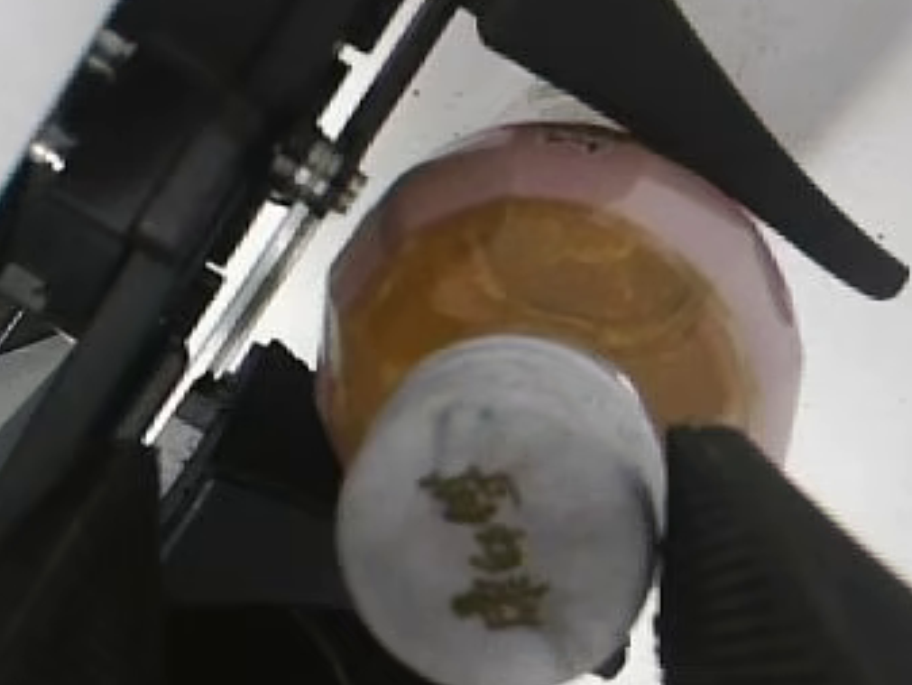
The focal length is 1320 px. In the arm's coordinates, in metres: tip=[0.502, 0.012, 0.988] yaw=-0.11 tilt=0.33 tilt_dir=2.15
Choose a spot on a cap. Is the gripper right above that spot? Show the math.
Cap: pixel (502, 513)
Spot straight below the gripper: (414, 529)
Gap right in the image: about 0.009 m
Gap up in the image: about 0.002 m
Image right, in the arm's axes = (cos(yaw), sin(yaw)) = (cos(-0.11), sin(-0.11)) = (0.994, -0.110)
Image up, in the arm's axes = (-sin(yaw), cos(yaw)) = (0.110, 0.994)
Move = gap right * image right + gap up * image up = 0.009 * (0.994, -0.110) + 0.002 * (0.110, 0.994) = (0.009, 0.001) m
New position = tip + move = (0.502, 0.012) + (0.009, 0.001) = (0.511, 0.013) m
Length of the move = sqrt(0.009^2 + 0.001^2) = 0.009 m
Lined up (within 0.02 m)? 0.009 < 0.02, so yes
